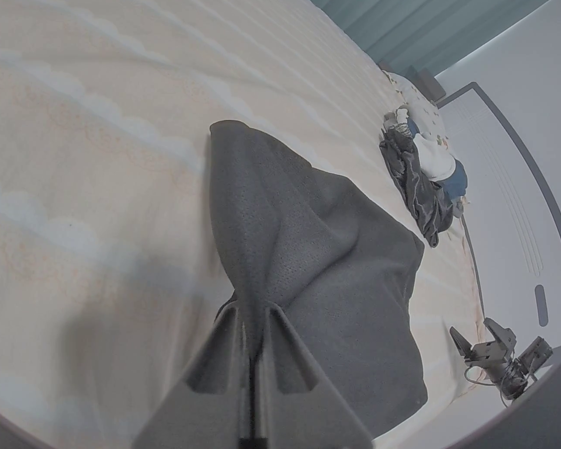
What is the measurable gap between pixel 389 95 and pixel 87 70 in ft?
3.252

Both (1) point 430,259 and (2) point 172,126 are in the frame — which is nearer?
(2) point 172,126

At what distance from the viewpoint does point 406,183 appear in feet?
1.315

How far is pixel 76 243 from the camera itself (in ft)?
0.264

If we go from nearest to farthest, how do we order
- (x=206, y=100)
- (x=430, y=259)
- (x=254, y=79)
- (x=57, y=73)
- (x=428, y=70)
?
1. (x=57, y=73)
2. (x=206, y=100)
3. (x=254, y=79)
4. (x=430, y=259)
5. (x=428, y=70)

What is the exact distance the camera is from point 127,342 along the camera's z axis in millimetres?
85

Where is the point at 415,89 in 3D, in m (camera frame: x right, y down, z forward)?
(0.765, -0.702, 1.010)

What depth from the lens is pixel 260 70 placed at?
0.737 feet

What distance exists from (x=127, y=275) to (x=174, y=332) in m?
0.037

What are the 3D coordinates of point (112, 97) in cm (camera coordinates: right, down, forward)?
(-10.6, -7.8, 10.4)

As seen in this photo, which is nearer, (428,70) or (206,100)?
(206,100)

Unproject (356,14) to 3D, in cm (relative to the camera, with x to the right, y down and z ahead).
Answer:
(52.1, -126.1, 100.4)

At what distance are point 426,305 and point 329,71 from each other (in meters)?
0.471

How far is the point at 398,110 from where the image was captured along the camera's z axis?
1.627ft

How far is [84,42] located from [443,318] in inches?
26.04

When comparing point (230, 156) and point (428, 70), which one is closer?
point (230, 156)

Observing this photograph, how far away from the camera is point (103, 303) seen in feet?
0.271

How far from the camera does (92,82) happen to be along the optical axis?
0.096 m

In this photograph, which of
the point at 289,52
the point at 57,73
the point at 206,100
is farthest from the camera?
the point at 289,52

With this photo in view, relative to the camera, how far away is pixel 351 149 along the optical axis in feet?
1.029

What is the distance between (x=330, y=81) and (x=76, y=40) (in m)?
0.398

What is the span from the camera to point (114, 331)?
3.25 inches

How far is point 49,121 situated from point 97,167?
42 mm
